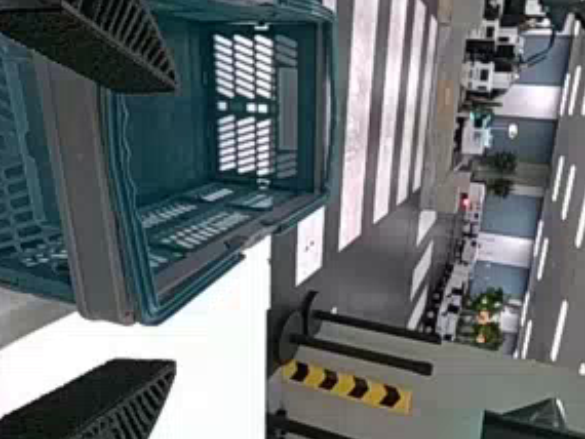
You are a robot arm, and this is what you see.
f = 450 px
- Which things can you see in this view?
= I can see a teal plastic crate, a white surface, black and yellow chevron tape, dark bars, white stripes, some plants and my black gripper fingers.
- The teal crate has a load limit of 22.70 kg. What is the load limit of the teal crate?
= 22.70 kg
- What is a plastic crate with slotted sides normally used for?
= It is normally used for storing and carrying things.
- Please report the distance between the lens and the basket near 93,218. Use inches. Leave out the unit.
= 9.9
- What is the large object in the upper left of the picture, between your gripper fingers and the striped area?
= It is a teal plastic crate with slotted sides.
